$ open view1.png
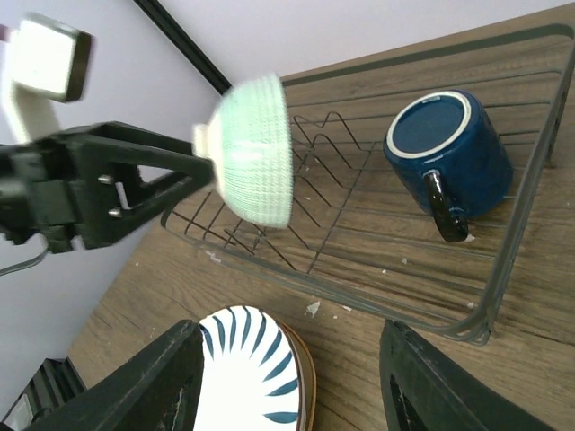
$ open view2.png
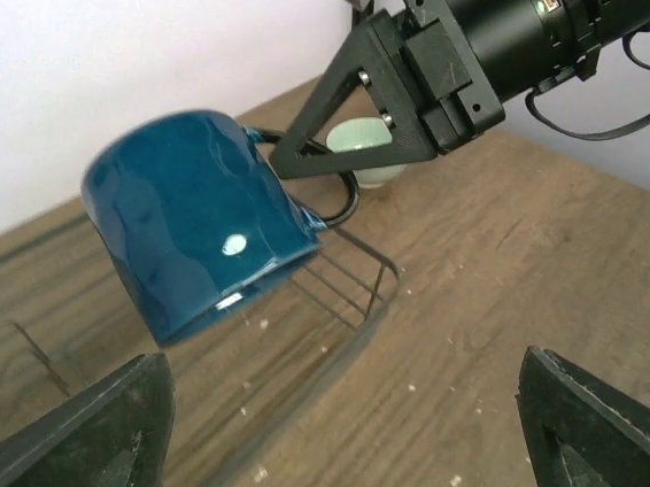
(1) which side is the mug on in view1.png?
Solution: right
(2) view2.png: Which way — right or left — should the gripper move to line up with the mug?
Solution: left
